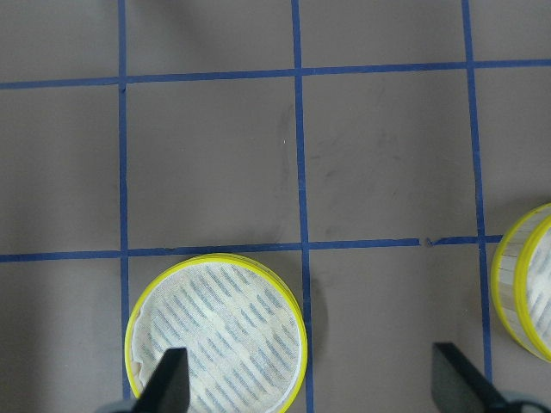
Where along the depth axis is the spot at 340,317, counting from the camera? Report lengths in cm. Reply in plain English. The z-distance from the camera to the spot at 340,317 is 53.2 centimeters.
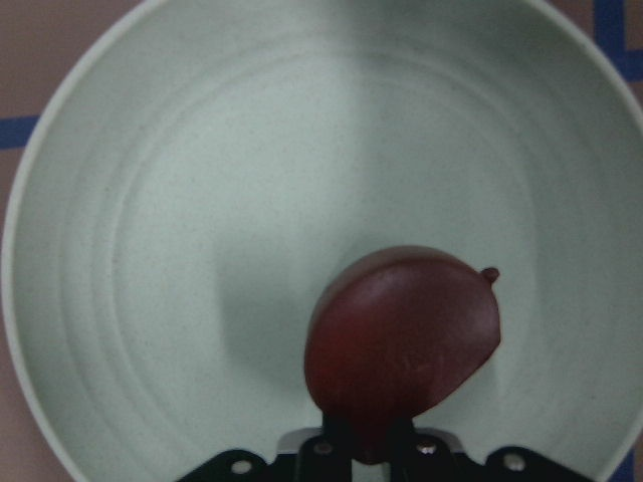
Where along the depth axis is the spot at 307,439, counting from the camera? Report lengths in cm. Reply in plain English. The z-distance from the camera to the spot at 307,439 is 11.9 centimeters.
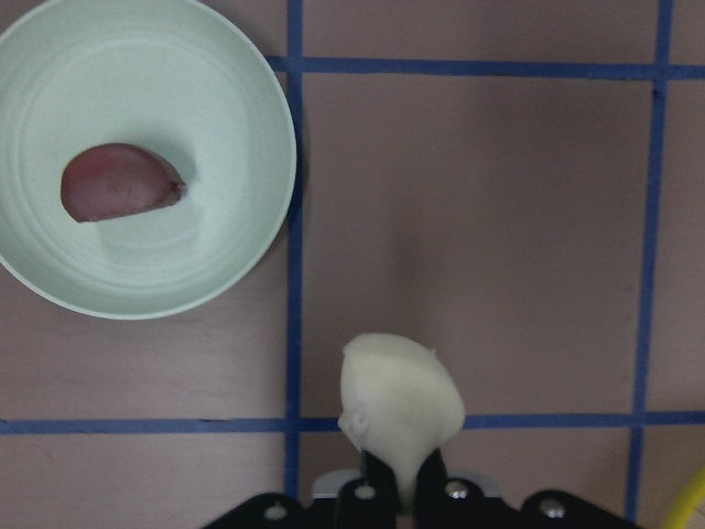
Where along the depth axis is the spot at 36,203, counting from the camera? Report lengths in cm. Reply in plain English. The z-distance from the camera to the spot at 36,203 is 32.1 centimeters.
